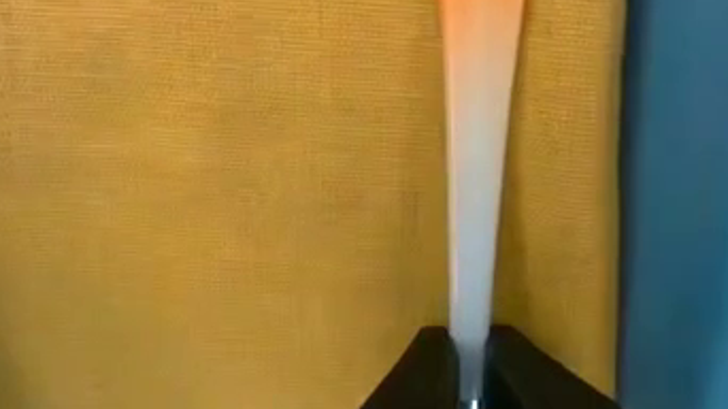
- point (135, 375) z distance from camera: 11.9 cm
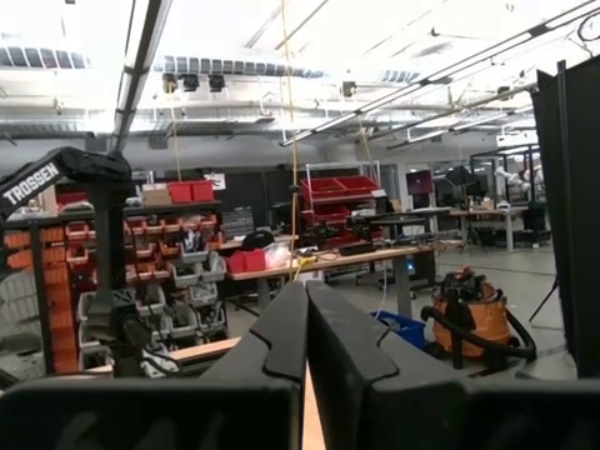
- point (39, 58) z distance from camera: 329.4 cm
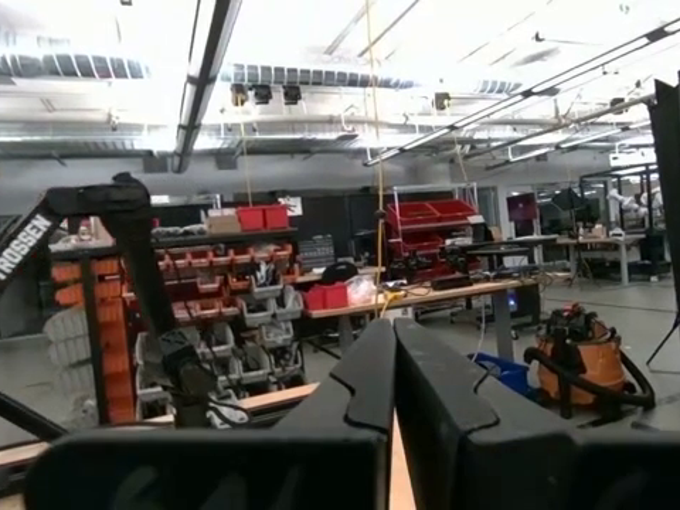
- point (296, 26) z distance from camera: 379.0 cm
